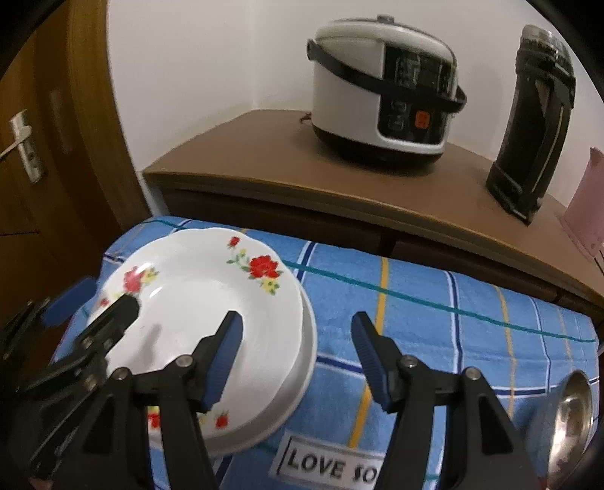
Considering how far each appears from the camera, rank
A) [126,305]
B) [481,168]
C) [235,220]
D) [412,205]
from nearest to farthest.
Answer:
1. [126,305]
2. [412,205]
3. [235,220]
4. [481,168]

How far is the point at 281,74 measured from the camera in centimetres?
45.2

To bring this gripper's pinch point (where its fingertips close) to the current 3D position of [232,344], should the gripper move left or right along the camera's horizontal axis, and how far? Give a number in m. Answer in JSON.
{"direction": "left", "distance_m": 0.030}

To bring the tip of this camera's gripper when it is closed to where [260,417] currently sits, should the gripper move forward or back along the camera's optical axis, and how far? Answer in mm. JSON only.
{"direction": "back", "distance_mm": 22}

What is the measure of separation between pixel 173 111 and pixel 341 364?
43.8cm

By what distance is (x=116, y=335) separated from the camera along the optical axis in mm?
95

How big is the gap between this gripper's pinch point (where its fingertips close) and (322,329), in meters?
0.054

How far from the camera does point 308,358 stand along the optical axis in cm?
15.3

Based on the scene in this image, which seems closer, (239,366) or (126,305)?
(126,305)

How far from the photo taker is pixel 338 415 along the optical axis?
5.12 inches

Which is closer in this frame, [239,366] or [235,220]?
[239,366]

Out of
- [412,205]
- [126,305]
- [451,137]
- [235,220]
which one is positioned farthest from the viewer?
[451,137]

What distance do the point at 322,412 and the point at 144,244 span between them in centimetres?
25.6

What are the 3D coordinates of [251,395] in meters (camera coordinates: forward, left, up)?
(0.115, 0.026, -0.080)

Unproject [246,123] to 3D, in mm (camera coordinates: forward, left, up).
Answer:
(428, 106, 287)

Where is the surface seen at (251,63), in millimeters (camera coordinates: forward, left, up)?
(436, 114, 504)

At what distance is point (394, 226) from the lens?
0.229 m

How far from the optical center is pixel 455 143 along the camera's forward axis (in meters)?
0.433

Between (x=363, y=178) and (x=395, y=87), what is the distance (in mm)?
118

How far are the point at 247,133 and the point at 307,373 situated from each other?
394mm

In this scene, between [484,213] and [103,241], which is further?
[103,241]

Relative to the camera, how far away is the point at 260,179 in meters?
0.248

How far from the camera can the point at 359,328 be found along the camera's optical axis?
10.5 centimetres

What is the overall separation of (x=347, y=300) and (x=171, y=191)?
0.294 metres

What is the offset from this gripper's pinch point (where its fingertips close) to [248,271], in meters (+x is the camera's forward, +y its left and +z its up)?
(0.054, 0.039, 0.025)

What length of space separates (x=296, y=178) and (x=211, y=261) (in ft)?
0.423

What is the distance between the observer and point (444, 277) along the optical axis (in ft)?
0.681
